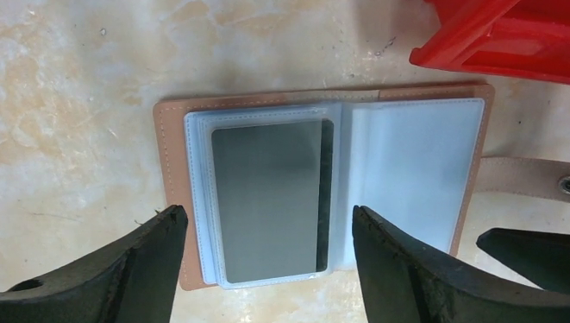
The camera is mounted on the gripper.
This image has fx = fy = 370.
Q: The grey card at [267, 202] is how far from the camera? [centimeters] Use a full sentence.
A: From the lens, the grey card at [267, 202] is about 17.8 cm away.
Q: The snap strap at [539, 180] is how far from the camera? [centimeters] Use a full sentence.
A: From the lens, the snap strap at [539, 180] is about 20.4 cm away.
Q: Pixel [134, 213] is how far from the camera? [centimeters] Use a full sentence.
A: From the lens, pixel [134, 213] is about 18.1 cm away.
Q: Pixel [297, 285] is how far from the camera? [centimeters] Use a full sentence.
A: From the lens, pixel [297, 285] is about 21.7 cm away.
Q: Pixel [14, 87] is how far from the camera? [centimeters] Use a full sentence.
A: From the lens, pixel [14, 87] is about 14.9 cm away.
